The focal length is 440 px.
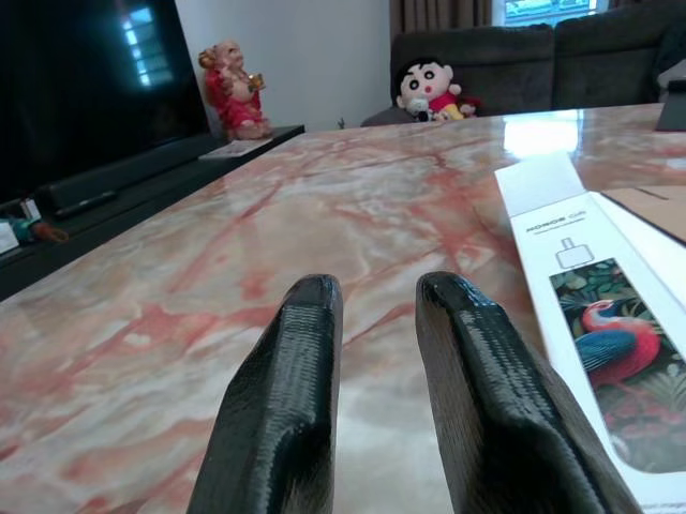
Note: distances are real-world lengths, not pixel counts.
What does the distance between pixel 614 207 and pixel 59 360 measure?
15.55 inches

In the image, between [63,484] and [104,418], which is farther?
[104,418]

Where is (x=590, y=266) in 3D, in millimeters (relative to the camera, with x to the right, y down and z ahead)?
(138, 7, 245)

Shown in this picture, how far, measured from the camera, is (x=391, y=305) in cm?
29.6

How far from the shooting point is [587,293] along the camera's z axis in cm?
22.7

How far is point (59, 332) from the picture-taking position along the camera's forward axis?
0.332 metres

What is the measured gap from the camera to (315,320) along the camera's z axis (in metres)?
0.074

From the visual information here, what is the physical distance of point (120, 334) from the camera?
1.038 feet

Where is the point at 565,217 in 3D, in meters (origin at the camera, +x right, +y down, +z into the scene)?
(0.154, -0.026, 0.305)

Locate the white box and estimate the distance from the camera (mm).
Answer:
(600, 343), 194 mm

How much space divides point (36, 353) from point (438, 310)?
333mm

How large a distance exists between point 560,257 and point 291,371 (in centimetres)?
24.9

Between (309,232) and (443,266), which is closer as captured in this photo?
(443,266)

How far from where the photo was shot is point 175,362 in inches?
10.82

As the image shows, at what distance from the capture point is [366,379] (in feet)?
0.775

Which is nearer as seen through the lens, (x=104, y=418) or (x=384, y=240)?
(x=104, y=418)

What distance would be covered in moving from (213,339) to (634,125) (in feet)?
2.222

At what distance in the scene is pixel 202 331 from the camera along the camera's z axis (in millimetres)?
302
